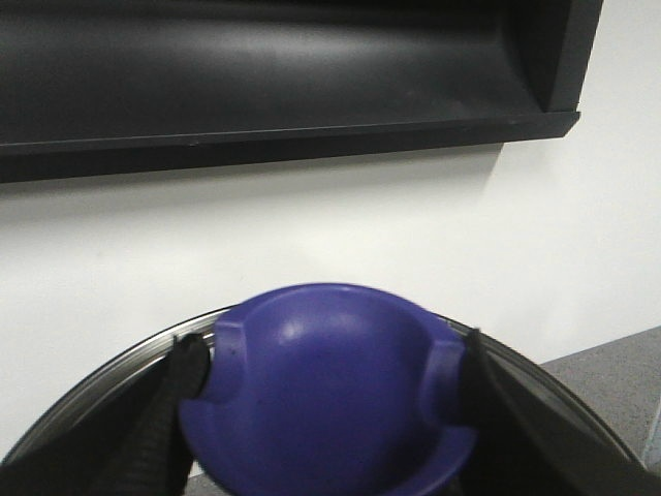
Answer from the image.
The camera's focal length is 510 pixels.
Which is at a greater distance from the camera, the spot at column 84, row 386 or the spot at column 573, row 224?
=> spot at column 573, row 224
For this image, determine the depth of the spot at column 368, row 437. Use centimeters. Just the number.
=> 9.6
How far back from the lens is the spot at column 595, row 333, in centimeters? Just the number.
=> 66.8
Depth to the spot at column 413, row 239, please. Use centimeters. Just the number.
=> 49.1
Distance from camera: which is greater, the spot at column 244, row 191 or the spot at column 375, row 398?
=> spot at column 244, row 191
